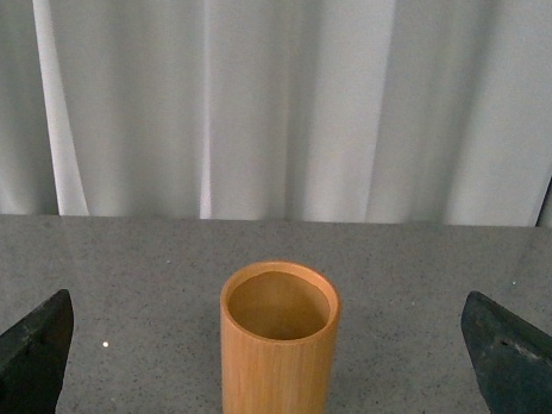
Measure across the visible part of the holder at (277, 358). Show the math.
Real span: about 7.8 cm
Edge pixels: (221, 361), (333, 361)
Apparent span = 333 - 221 = 112 px
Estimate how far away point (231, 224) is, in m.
0.648
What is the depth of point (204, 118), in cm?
58.8
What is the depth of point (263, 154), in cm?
61.6
